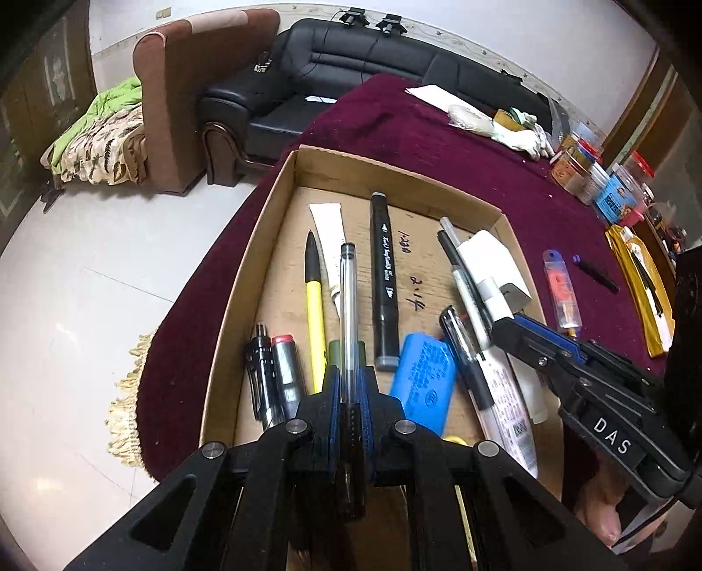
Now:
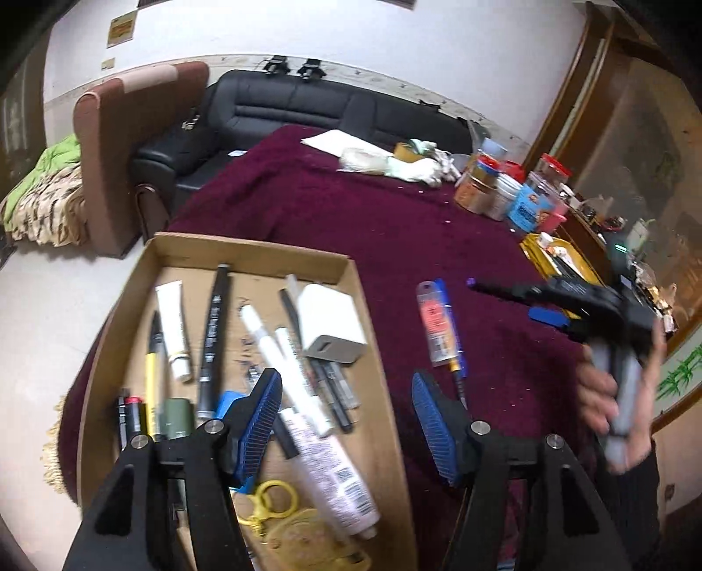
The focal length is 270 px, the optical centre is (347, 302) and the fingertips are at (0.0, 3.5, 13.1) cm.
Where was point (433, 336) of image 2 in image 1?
[559, 303]
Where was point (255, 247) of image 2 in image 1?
[415, 180]
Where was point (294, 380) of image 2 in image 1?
[478, 326]
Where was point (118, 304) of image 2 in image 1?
[259, 221]
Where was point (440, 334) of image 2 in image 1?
[564, 303]
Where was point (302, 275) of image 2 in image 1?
[454, 220]
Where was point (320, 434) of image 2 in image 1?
[504, 384]
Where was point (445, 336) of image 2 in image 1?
[570, 305]
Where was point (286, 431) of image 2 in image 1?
[483, 379]
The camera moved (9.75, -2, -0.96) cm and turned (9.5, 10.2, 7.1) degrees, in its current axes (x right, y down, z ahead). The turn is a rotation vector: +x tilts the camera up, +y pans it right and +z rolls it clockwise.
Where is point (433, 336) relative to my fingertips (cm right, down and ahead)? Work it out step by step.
Same point in image 1: (559, 303)
Lens distortion: too large to triangulate
Depth: about 27.2 cm
Right of the camera: about 9.0 cm
Down from the camera: about 3.5 cm
From the fingertips = (right, down, depth) - fingertips = (9.0, 3.5, 27.2) - (0.0, 3.5, 13.1) = (9.0, 0.0, 14.1) cm
Between the fingers? no
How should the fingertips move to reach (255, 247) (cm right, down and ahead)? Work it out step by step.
Same point in image 1: (415, 180)
Lens distortion: too large to triangulate
Depth: about 23.9 cm
Right of the camera: about -8.6 cm
Down from the camera: about -5.1 cm
From the fingertips = (right, down, depth) - fingertips = (-8.6, -5.1, 23.9) - (0.0, 3.5, 13.1) = (-8.6, -8.6, 10.8) cm
Between the fingers? no
